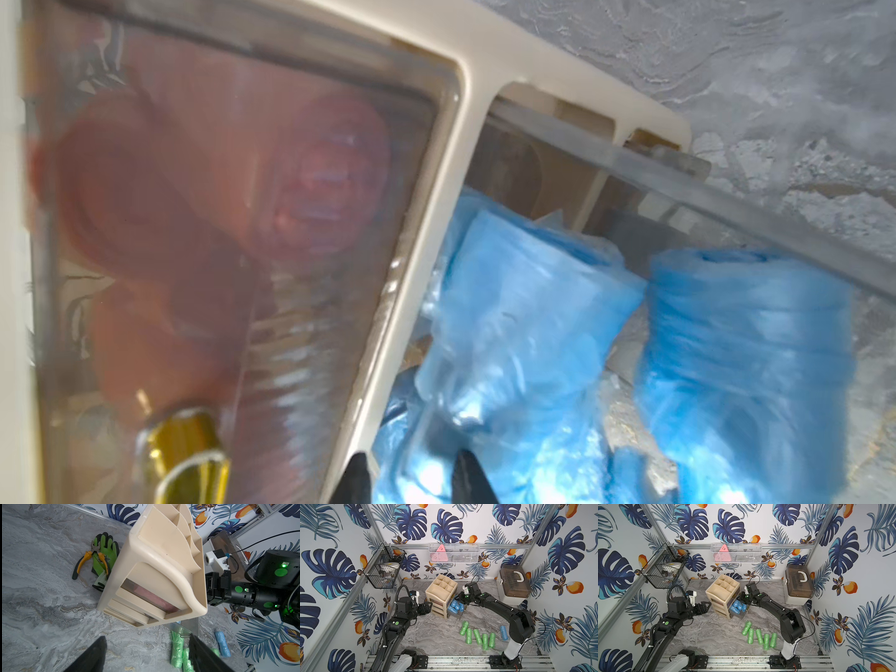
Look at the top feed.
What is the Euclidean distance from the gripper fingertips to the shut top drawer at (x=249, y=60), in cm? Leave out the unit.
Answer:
9
